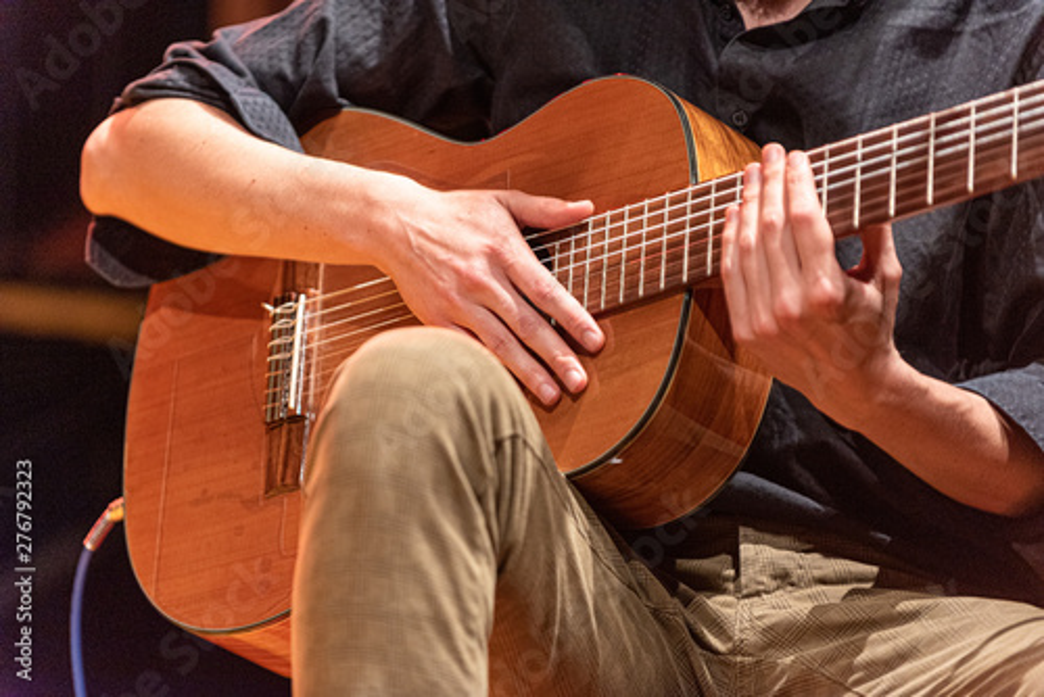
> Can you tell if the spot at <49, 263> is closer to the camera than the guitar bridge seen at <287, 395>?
No.
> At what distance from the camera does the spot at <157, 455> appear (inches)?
About 60.3 inches.
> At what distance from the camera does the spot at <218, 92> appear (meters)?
About 1.545 meters.
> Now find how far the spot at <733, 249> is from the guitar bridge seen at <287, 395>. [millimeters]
About 443 millimeters.
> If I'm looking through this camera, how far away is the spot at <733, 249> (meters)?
About 1.210 meters.
